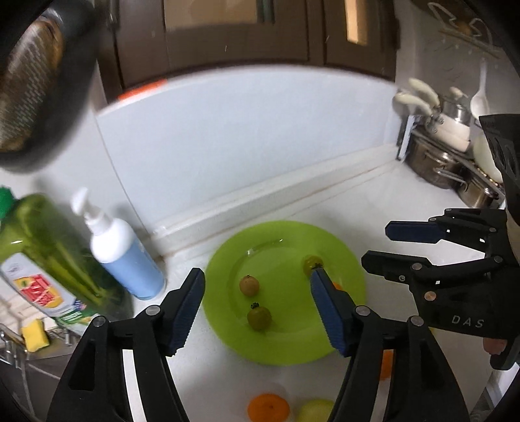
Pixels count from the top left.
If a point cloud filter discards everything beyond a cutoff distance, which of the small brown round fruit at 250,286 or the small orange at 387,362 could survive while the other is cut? The small orange.
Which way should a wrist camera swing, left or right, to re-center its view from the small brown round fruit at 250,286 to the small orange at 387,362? Right.
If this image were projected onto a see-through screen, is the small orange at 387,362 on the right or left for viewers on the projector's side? Right.
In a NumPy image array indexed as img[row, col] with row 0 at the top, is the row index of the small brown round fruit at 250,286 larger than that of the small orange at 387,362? No.
